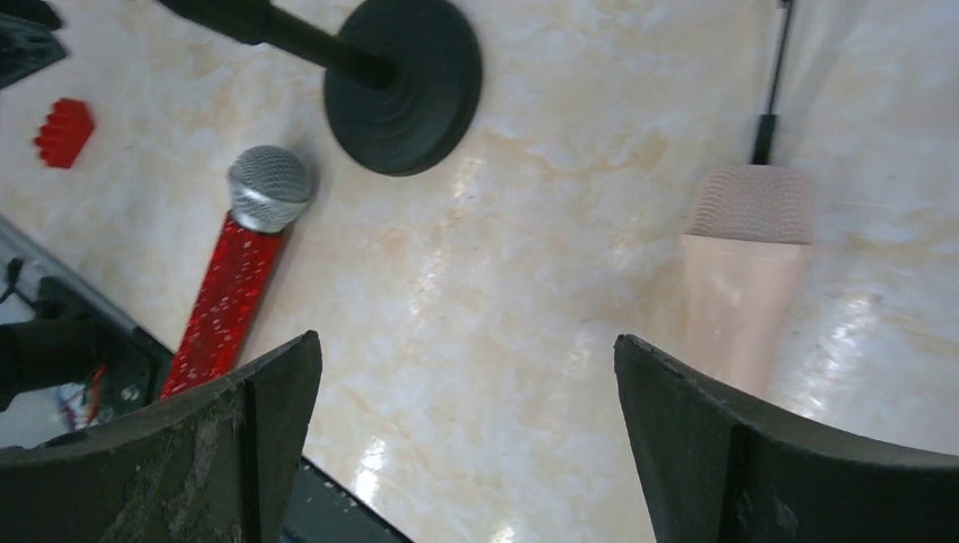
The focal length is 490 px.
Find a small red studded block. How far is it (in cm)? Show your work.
Location: (65, 130)
Opposite edges: (47, 165), (82, 101)
Size in pixels = sqrt((82 - 47)^2 + (165 - 101)^2) = 73 px
Actual size ≈ 7.1 cm
Distance from the camera = focal length * actual size / size in pixels = 490 * 7.1 / 73 = 47.7 cm
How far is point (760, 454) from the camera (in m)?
0.073
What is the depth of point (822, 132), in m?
0.210
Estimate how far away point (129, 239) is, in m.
0.443
